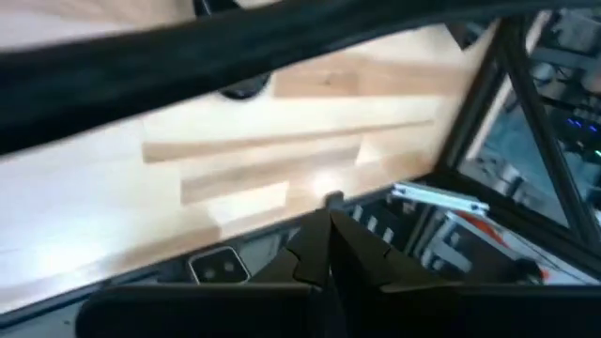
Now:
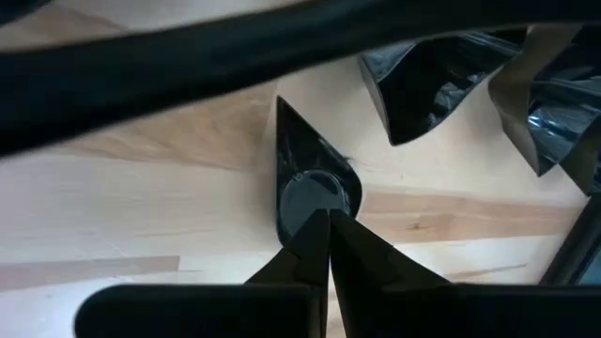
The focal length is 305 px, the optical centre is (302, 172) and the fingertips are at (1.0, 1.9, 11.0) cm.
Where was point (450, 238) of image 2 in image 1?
[359, 94]
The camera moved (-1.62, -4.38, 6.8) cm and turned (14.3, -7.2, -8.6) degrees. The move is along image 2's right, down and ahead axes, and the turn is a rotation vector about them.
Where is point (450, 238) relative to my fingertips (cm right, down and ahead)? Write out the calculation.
In image 1: (359, 94)
Lens distortion: small
Without the rotation = (359, 94) rotated by (-14.3, 7.2, 8.6) degrees = (403, 183)
Parallax in y = 183 - 238 = -55 px
Pixels from centre = 183 - 172 = 11 px
Depth = (focal length · move down - pixels from centre · move ahead) / parallax = (305 · (-4.38) - 11 · 6.8) / (-55) = (-1335.9 - 74.8) / (-55) = -1410.7 / (-55) = 25.6 cm
Right of the camera = (x - centre x) · depth / focal length = (450 - 302) · 25.6 / 305 = 12.4 cm
Down from the camera = (y - centre y) · depth / focal length = (238 - 172) · 25.6 / 305 = 5.5 cm
From the fingertips = (right, down, depth) - fingertips = (12.4, 5.5, 25.6) - (1.0, 1.9, 11.0) = (11.4, 3.6, 14.6) cm
Between the fingers? no
